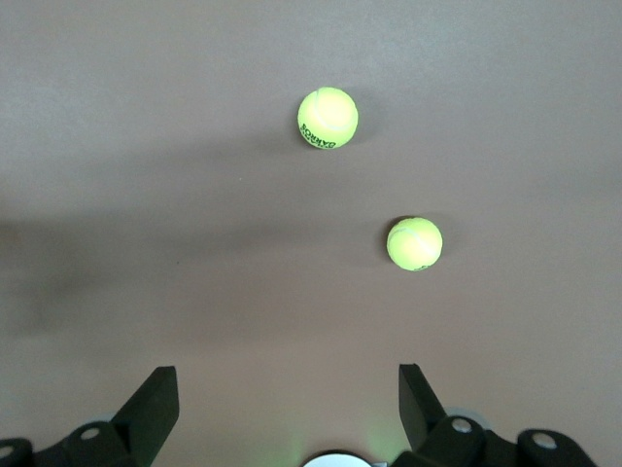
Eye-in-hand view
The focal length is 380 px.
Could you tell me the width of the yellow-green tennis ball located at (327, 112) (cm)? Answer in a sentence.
The estimated width of the yellow-green tennis ball located at (327, 112) is 6.6 cm.

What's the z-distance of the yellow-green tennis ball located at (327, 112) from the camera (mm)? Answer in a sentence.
The camera is separated from the yellow-green tennis ball located at (327, 112) by 401 mm.

